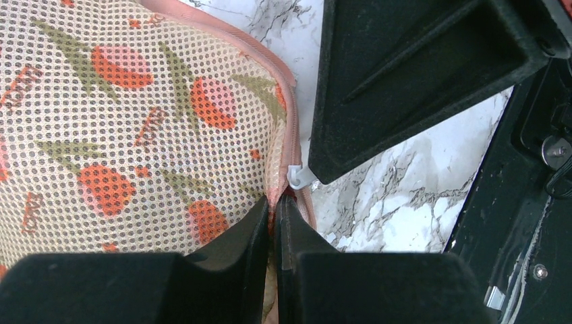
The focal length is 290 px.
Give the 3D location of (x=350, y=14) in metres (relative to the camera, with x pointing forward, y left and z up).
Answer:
(0.092, -0.020, 0.048)

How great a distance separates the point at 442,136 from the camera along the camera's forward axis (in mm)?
228

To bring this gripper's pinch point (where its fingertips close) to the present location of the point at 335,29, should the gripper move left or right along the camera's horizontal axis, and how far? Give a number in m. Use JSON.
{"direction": "right", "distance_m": 0.023}

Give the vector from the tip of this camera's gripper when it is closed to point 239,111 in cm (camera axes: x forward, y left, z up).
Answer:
(0.1, 1.8, 4.6)

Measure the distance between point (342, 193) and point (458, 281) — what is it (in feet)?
0.585

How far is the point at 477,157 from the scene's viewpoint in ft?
0.762

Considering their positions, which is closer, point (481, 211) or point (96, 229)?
point (96, 229)

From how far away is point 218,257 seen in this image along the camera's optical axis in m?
0.073

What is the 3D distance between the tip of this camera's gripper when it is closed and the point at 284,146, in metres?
0.029

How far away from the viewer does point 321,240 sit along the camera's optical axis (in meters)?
0.088

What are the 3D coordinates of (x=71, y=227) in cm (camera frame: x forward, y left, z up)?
(12.3, 9.3, -2.6)

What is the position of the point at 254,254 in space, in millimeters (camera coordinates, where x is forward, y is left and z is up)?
(77, 9, -23)

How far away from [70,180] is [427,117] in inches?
5.57

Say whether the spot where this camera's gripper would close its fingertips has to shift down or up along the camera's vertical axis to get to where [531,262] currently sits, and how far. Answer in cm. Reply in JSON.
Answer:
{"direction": "down", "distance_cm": 5.8}

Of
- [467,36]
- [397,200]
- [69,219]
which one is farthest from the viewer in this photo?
[397,200]

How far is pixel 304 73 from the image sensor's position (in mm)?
212

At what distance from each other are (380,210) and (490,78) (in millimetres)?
144

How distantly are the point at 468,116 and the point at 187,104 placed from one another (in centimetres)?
21.5

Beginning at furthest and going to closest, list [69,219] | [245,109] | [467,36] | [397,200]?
1. [397,200]
2. [245,109]
3. [69,219]
4. [467,36]

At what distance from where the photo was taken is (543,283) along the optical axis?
228 mm

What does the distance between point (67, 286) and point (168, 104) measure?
123mm

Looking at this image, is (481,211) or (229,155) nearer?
(229,155)

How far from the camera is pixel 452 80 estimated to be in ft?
0.297

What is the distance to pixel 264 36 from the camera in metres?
0.209

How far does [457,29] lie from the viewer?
8.3cm

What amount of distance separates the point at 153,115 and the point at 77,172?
4.0 centimetres

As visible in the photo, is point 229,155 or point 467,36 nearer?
point 467,36
